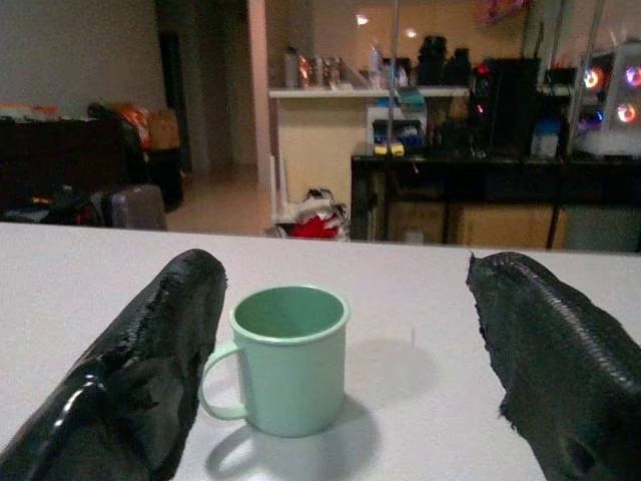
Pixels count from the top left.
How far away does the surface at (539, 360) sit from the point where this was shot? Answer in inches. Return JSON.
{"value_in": 2.9}

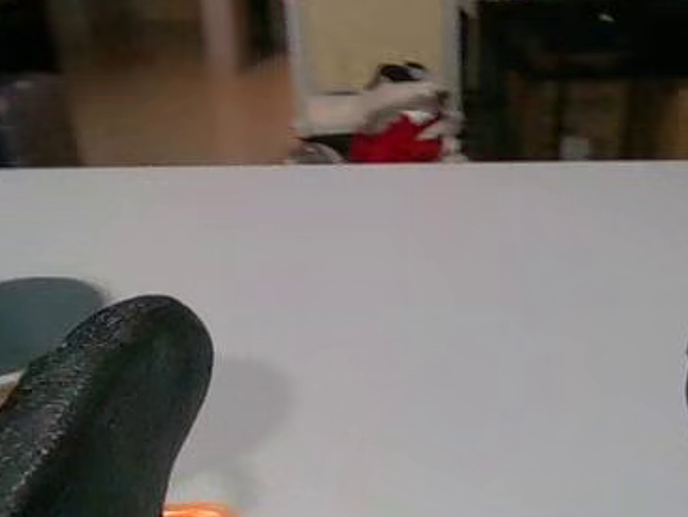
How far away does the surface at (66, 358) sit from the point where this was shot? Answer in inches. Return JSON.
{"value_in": 3.2}

